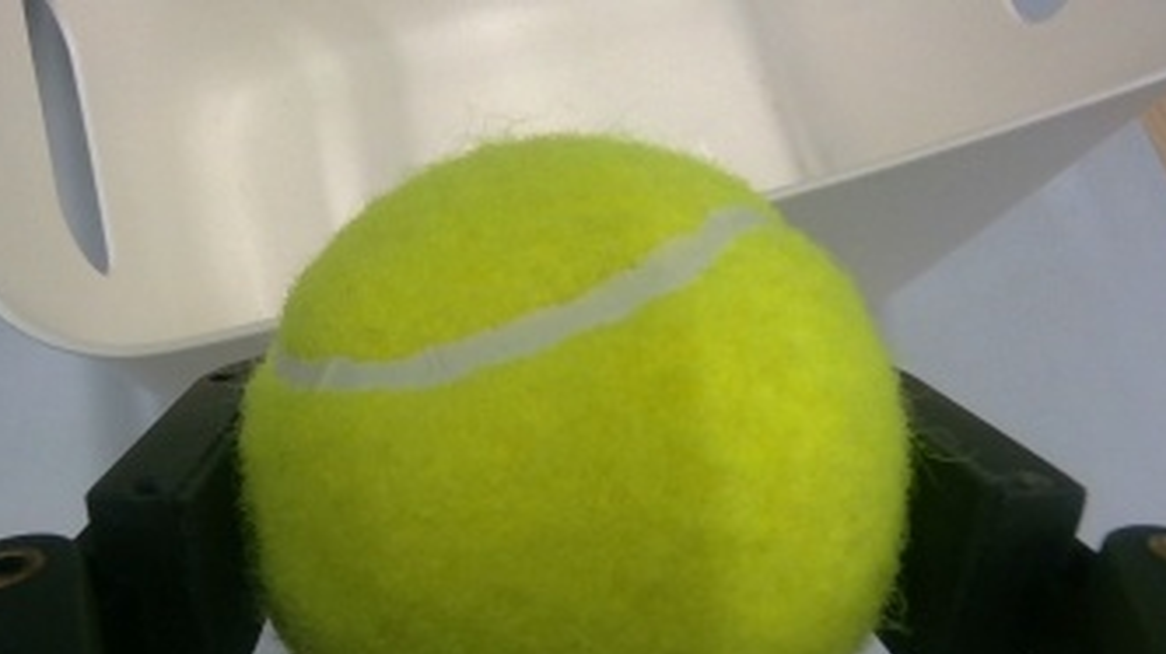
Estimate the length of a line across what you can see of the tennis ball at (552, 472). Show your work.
Actual span ~ 6.3 cm
Edge pixels: (246, 472), (905, 472)
Apparent span = 905 - 246 = 659 px
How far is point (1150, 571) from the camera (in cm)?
6.5
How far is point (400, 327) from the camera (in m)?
0.065
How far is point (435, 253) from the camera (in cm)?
6.7
